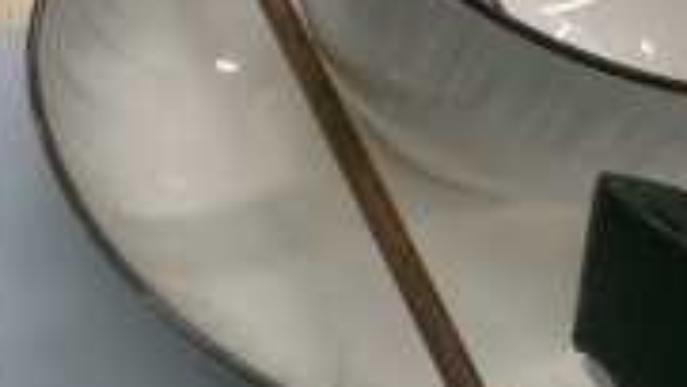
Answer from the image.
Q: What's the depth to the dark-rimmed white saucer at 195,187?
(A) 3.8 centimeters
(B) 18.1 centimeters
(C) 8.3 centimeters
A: B
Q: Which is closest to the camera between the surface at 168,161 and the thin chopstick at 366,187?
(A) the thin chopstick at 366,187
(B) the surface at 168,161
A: A
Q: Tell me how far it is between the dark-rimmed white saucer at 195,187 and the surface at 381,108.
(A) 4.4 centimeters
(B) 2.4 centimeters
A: A
